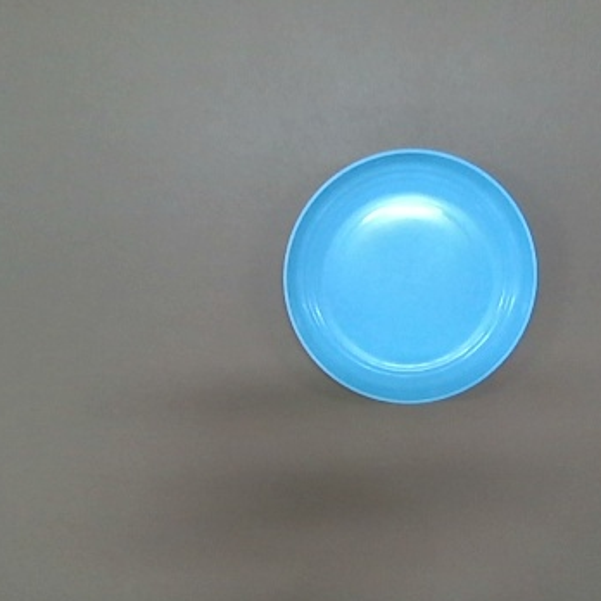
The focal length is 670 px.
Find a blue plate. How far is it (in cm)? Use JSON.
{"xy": [410, 256], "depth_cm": 53.2}
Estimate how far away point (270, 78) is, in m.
0.510
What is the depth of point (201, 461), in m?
0.578
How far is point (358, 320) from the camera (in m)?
0.542
